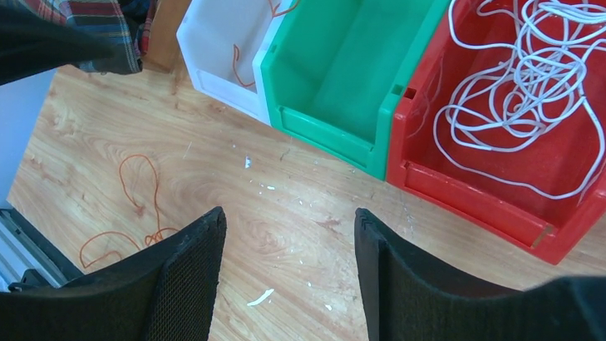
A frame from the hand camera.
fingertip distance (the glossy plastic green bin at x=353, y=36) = 25 centimeters
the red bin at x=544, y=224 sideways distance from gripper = Right by 15 centimeters
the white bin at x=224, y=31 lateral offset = Left by 8 centimeters
